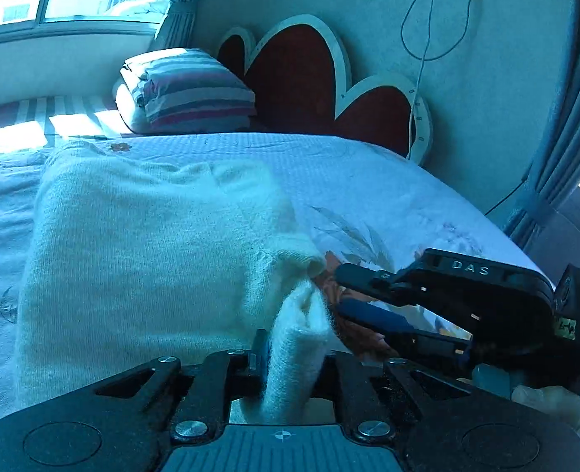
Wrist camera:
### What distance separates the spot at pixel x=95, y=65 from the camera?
approximately 126.7 cm

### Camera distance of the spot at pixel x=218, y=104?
approximately 115.8 cm

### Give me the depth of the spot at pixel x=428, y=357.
approximately 19.7 cm

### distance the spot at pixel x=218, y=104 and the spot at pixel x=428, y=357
approximately 120.6 cm

